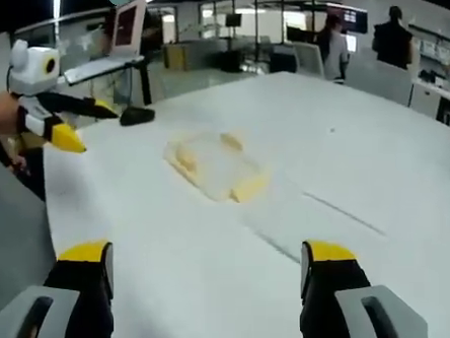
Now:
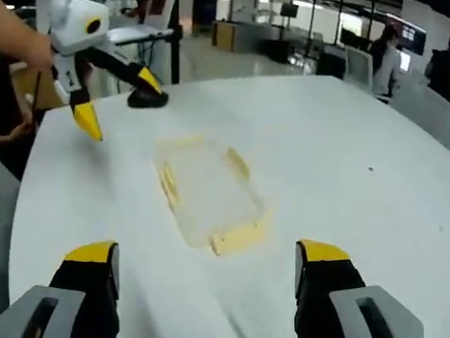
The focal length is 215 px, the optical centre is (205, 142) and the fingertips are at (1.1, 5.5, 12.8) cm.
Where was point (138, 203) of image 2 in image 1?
[162, 186]
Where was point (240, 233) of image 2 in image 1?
[252, 184]
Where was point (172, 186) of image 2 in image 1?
[189, 164]
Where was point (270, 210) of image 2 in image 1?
[268, 168]
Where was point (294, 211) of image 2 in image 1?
[285, 166]
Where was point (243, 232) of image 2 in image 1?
[252, 183]
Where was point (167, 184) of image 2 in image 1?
[183, 165]
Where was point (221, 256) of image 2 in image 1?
[241, 202]
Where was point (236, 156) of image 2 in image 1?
[228, 138]
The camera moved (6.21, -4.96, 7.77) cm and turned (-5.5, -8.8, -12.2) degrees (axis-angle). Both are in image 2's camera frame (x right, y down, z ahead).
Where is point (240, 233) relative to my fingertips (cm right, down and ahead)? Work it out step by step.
Same point in image 1: (252, 184)
Lens distortion: too large to triangulate
Depth ≈ 22.0 cm
Right of the camera ≈ 3.8 cm
Down from the camera ≈ 10.1 cm
Offset = (right, down, depth) - fingertips = (3.8, 10.1, 22.0) - (1.1, 5.5, 12.8) = (2.7, 4.6, 9.2) cm
Between the fingers? no
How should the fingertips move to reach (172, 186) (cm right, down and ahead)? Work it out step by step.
Same point in image 1: (189, 164)
Lens distortion: small
With the camera's turn undone = (189, 164) rotated by (5.5, 8.8, 12.2) degrees = (220, 143)
Disparity in x = 220 - 172 = 48 px
Pixels from centre = 220 - 205 = 15 px
Depth = (focal length · move right - pixels from centre · move ahead) / disparity = (215 · 6.21 - 15 · 7.77) / 48 = (1335.15 - 116.55) / 48 = 1218.6 / 48 = 25.4 cm
Right of the camera = (x - centre x) · depth / focal length = (172 - 205) · 25.4 / 215 = -3.9 cm
Down from the camera = (y - centre y) · depth / focal length = (186 - 142) · 25.4 / 215 = 5.2 cm
Offset = (right, down, depth) - fingertips = (-3.9, 5.2, 25.4) - (1.1, 5.5, 12.8) = (-5.0, -0.3, 12.6) cm
Between the fingers? no
